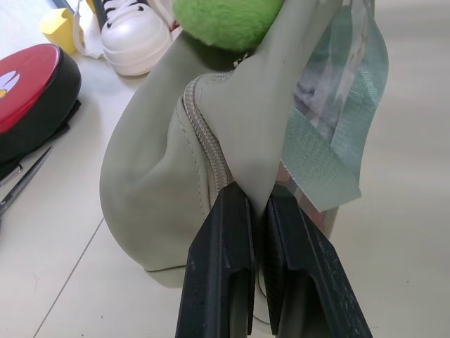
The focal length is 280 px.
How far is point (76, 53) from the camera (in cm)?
52.3
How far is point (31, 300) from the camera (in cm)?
24.9
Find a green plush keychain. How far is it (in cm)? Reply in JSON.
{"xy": [233, 24], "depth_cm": 10.4}
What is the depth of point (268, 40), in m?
0.098
